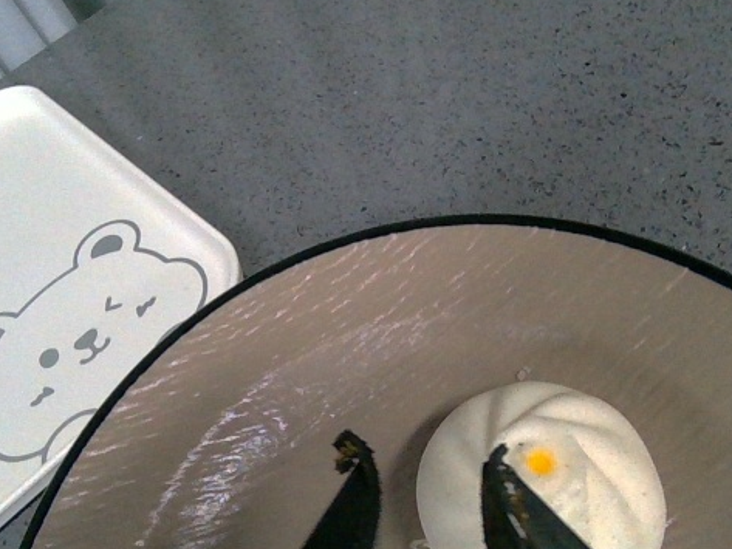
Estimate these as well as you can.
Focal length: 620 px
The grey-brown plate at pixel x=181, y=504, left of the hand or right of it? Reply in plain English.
With the gripper as reference, the grey-brown plate at pixel x=181, y=504 sits to the left.
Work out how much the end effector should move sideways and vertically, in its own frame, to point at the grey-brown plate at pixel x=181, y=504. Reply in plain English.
The in-plane displacement from the gripper axis to the grey-brown plate at pixel x=181, y=504 amounts to 6.1 cm left and 5.8 cm down.
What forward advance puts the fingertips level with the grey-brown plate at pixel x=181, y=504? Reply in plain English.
The along-axis distance from the fingertips to the grey-brown plate at pixel x=181, y=504 works out to 5.5 cm.
